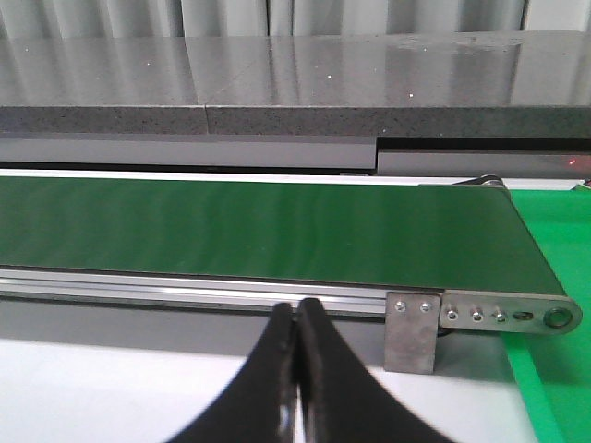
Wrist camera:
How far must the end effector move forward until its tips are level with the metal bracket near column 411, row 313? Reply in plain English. The fingertips would draw even with the metal bracket near column 411, row 313 after a forward move of 152 mm.
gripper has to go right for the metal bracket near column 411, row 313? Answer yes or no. yes
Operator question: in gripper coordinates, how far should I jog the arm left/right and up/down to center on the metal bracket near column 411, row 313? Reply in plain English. Aligning the claw with the metal bracket near column 411, row 313 in the gripper's own frame takes 71 mm right and 92 mm down.
